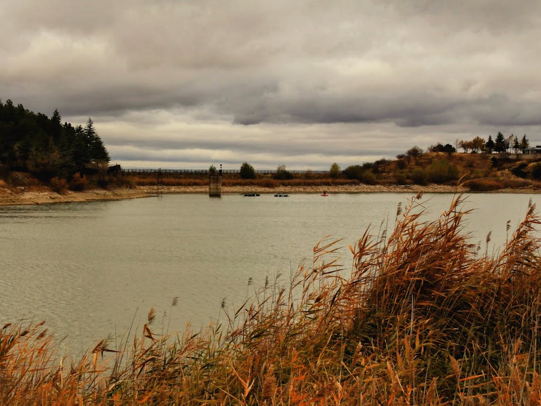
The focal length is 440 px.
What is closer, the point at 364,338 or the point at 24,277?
the point at 364,338

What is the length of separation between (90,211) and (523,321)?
67.5 meters

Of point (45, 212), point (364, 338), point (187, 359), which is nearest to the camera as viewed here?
point (364, 338)

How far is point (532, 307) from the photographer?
21.5 feet

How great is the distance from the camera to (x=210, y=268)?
24.2 m

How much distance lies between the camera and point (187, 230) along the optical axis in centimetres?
4526

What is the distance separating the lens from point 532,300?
7457mm

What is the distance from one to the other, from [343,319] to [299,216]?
2172 inches

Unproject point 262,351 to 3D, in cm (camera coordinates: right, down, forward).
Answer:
(-10, 175, 524)

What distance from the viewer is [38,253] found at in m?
29.9

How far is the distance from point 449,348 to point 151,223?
4802 cm

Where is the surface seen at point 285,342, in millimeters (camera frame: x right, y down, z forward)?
(235, 2143, 6802)

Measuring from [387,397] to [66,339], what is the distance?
10.6 m

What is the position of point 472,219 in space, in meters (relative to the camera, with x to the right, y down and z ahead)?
(22.26, 1.83, 49.47)

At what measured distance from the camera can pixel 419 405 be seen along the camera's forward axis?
16.0 ft

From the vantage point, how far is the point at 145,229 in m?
45.0

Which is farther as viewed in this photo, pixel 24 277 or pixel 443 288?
pixel 24 277

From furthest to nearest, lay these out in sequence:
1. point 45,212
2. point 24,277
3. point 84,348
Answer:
1. point 45,212
2. point 24,277
3. point 84,348

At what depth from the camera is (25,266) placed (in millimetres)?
24973

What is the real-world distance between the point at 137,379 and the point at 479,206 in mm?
81971

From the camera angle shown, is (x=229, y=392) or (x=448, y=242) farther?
(x=448, y=242)

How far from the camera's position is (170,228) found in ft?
153

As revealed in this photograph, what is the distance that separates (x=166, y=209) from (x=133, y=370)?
7258 centimetres
